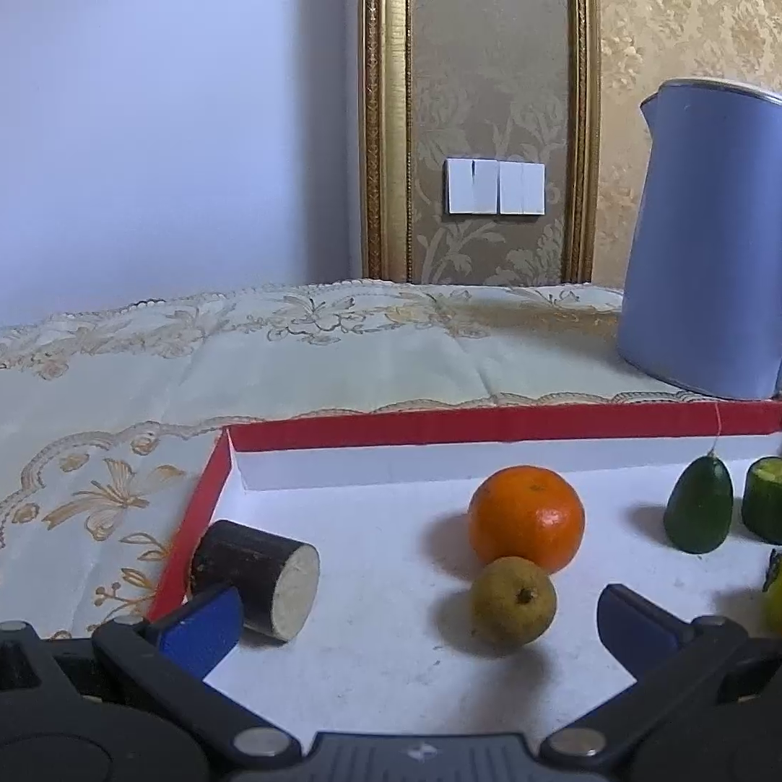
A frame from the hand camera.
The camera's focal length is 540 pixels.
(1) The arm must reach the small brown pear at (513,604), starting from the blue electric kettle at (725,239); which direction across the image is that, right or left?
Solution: left
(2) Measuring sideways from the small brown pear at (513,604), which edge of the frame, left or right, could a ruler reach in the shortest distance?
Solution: right
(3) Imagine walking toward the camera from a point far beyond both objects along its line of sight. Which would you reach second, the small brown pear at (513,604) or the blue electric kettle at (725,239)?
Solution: the small brown pear
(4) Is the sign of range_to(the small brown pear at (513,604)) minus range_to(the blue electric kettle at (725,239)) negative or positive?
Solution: negative
